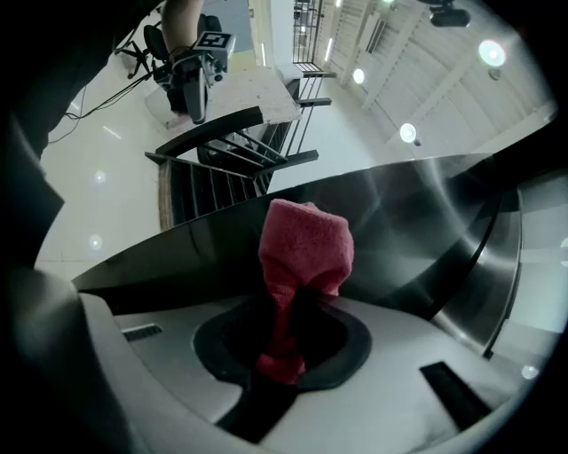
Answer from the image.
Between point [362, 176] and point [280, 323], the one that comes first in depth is point [280, 323].
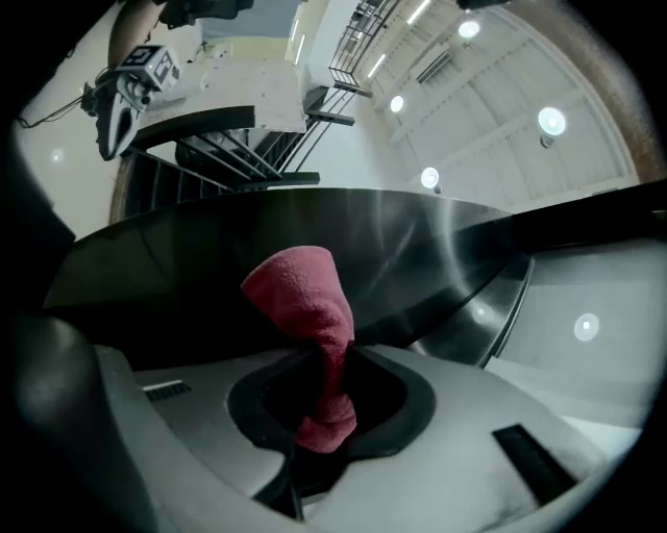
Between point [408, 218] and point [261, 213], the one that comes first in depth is point [261, 213].
